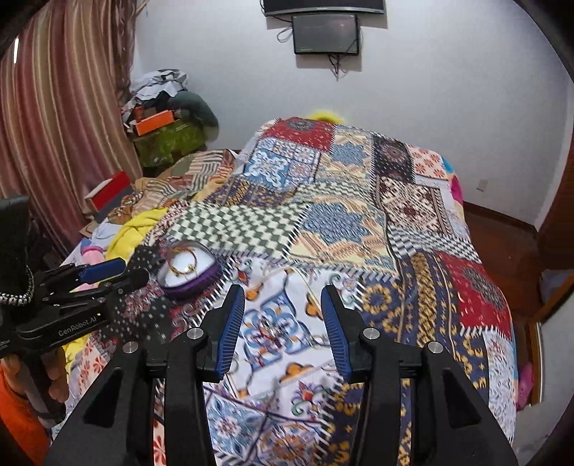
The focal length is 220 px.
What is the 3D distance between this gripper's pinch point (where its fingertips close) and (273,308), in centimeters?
16.6

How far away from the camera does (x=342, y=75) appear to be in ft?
3.499

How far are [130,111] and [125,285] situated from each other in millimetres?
1914

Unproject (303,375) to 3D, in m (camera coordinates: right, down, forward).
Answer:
(0.027, 0.158, 0.218)

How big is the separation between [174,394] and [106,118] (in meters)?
2.005

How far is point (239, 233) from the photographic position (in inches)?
14.61

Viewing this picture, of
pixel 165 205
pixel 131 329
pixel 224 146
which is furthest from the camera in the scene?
pixel 224 146

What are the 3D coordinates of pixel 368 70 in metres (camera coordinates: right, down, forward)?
(0.537, -1.008, 0.982)

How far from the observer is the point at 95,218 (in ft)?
3.118

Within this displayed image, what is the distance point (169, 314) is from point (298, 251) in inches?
8.53

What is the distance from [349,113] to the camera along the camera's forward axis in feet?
4.053

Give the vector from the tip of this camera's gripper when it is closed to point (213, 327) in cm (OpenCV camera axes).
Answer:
(-2.8, 0.1, -4.7)

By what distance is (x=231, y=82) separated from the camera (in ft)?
4.317

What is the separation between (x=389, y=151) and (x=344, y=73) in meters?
0.832

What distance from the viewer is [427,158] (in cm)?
61.3

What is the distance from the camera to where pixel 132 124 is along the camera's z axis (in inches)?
49.54

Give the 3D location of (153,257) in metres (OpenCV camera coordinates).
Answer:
(-0.230, 0.037, 0.358)

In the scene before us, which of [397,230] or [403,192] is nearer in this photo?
[397,230]

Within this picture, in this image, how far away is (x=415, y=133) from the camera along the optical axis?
3.732 feet

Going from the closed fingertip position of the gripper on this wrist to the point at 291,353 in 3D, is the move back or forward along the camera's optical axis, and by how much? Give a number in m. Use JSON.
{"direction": "forward", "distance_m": 0.112}

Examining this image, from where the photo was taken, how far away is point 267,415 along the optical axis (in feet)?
0.588

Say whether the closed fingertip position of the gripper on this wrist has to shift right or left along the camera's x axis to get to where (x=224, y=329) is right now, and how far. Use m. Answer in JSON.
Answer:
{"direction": "left", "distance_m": 0.023}

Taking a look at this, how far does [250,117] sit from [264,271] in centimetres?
152.1

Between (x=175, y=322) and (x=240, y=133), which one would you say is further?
(x=240, y=133)

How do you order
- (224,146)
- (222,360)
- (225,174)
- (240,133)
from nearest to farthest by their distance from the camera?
(222,360) < (225,174) < (240,133) < (224,146)

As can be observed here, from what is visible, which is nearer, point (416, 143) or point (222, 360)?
point (222, 360)

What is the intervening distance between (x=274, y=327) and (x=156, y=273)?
0.756 feet
